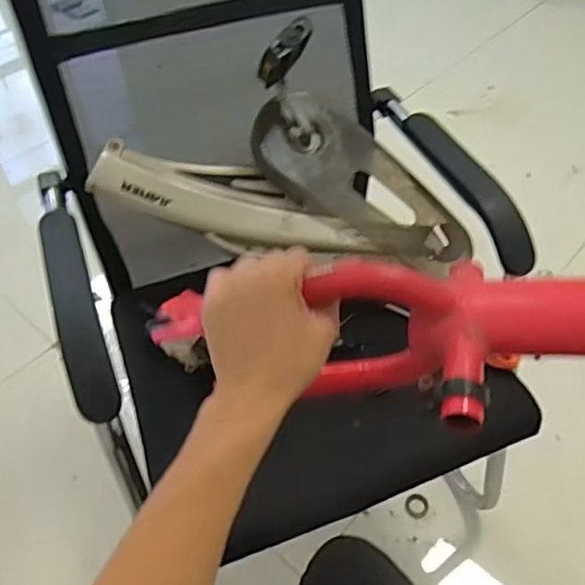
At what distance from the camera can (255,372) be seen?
1.268ft

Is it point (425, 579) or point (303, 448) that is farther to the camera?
point (425, 579)

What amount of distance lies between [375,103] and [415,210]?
0.194 m

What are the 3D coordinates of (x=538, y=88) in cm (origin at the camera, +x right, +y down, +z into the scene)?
(94.7, -78.8, 232.7)

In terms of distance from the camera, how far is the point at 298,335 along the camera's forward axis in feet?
1.306

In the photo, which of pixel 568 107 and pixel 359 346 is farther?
pixel 568 107

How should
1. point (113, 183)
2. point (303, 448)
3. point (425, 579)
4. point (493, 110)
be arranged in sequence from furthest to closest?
point (493, 110) → point (425, 579) → point (113, 183) → point (303, 448)

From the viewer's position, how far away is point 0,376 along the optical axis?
1.428 metres

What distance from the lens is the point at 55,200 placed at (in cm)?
78.7

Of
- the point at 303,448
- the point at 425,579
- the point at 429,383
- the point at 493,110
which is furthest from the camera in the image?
the point at 493,110

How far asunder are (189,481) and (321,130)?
1.928 feet

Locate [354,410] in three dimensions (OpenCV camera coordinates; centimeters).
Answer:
(7.5, 14.1, 72.4)

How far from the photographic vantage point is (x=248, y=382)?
1.262ft

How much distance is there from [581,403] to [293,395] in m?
1.028

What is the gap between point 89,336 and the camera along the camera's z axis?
616 mm

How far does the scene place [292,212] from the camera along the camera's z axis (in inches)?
31.27

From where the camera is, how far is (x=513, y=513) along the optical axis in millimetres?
1183

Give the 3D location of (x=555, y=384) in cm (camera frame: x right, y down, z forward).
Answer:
(54.0, 18.9, 124.1)

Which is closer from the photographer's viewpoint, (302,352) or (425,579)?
(302,352)

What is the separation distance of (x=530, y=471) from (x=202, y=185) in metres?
0.868

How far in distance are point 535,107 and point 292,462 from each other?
1966 mm

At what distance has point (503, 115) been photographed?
2165 mm

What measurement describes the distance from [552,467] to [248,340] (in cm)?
101.2
